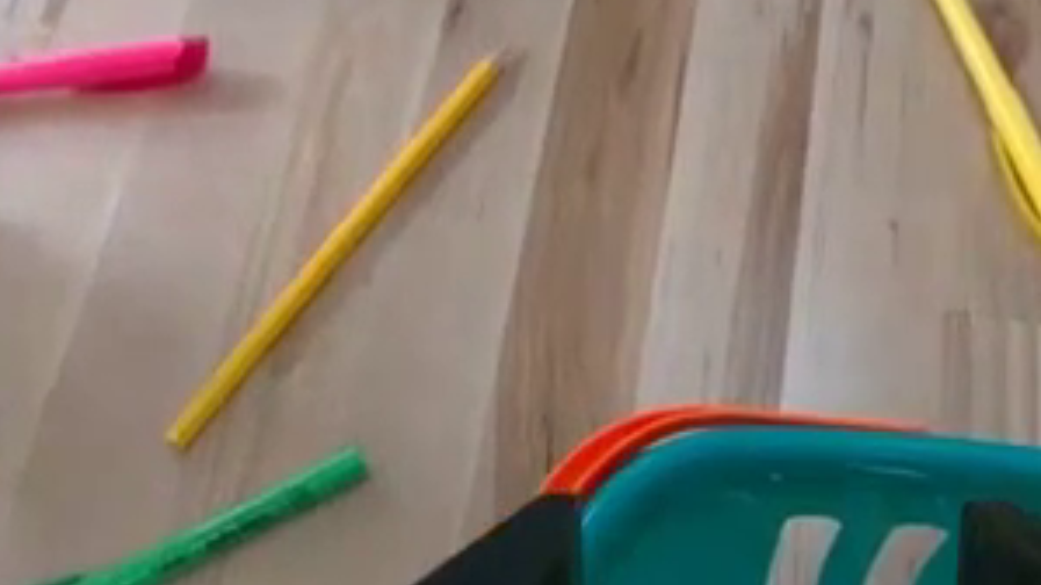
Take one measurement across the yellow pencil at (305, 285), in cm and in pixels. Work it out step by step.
Physical size: about 16.4 cm
Edges: (172, 444), (495, 60)
Size in pixels = sqrt((495 - 172)^2 + (444 - 60)^2) = 502 px
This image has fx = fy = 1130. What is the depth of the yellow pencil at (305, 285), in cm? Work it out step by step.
Distance from the camera = focal length * physical size / size in pixels = 1130 * 16.4 / 502 = 36.9 cm
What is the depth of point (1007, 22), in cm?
40.1
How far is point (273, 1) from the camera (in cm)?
40.2
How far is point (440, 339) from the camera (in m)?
0.358
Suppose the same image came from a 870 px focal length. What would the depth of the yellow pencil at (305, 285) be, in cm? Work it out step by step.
Distance from the camera = focal length * physical size / size in pixels = 870 * 16.4 / 502 = 28.4 cm
